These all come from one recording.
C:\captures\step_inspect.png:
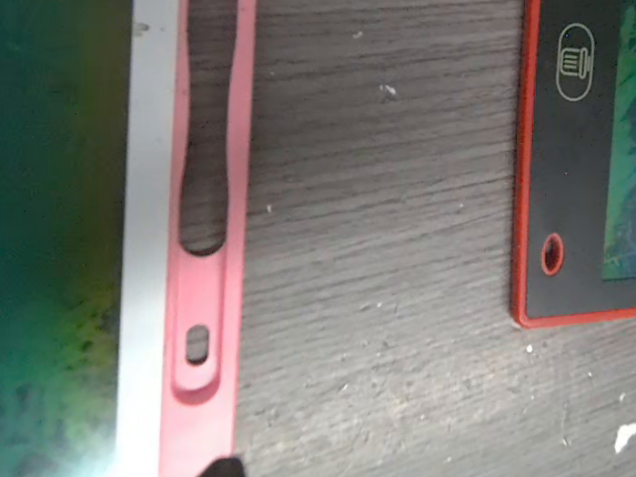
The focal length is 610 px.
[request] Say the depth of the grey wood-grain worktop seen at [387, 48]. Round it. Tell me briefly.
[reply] About 15cm.
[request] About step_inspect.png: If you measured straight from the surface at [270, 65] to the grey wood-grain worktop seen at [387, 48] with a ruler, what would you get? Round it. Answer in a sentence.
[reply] It's about 3cm.
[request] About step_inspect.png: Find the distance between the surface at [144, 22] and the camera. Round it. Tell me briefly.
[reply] 14cm from the camera.
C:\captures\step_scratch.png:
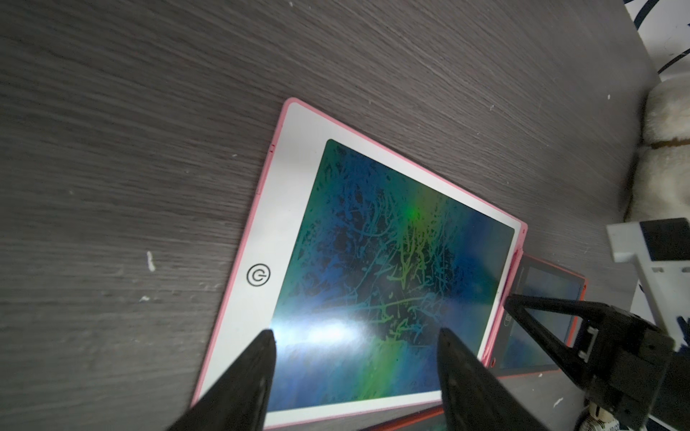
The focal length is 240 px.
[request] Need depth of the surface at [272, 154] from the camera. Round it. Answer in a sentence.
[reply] It's roughly 14cm from the lens.
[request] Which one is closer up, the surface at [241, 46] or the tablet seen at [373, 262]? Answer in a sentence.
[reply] It looks like the surface at [241, 46] is nearer.
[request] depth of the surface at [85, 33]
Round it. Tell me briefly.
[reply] Close to 10cm.
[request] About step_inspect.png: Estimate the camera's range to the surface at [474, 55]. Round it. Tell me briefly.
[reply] Estimated at 15cm.
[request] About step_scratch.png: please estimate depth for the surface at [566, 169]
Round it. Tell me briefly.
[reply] Looks like 31cm.
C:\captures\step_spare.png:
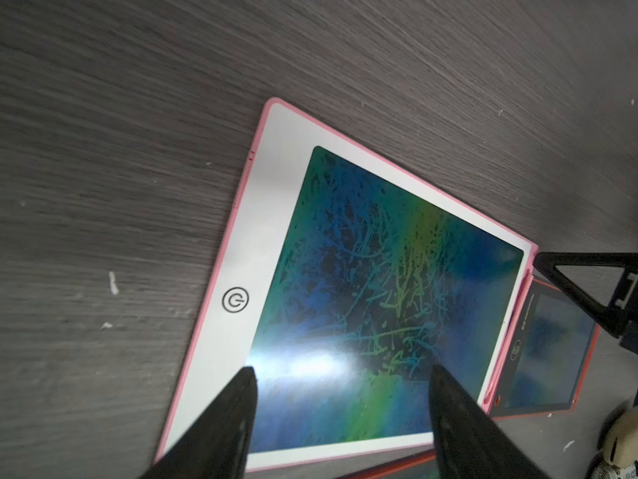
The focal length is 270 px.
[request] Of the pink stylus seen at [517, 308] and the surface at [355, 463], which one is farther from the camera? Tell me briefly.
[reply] The pink stylus seen at [517, 308].
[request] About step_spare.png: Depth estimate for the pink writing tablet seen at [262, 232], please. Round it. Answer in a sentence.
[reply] I'd say 14cm.
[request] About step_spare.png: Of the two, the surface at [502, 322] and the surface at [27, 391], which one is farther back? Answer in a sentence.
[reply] The surface at [502, 322] sits farther back.
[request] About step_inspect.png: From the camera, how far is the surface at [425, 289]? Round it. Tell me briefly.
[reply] Looks like 16cm.
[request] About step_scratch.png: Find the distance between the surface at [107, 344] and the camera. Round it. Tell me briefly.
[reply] Looks like 11cm.
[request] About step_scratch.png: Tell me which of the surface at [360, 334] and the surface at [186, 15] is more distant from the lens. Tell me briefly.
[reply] The surface at [360, 334], by depth.
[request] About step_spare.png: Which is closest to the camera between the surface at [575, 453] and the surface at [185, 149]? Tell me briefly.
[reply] Closer: the surface at [185, 149]
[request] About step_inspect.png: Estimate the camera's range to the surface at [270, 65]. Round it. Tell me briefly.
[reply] Maybe 15cm.
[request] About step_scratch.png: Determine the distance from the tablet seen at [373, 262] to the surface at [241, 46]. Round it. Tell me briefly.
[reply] approx 15cm
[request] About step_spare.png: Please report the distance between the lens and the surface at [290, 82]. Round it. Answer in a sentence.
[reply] It's about 14cm away.
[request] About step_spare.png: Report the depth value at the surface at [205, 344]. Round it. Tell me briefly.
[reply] About 14cm.
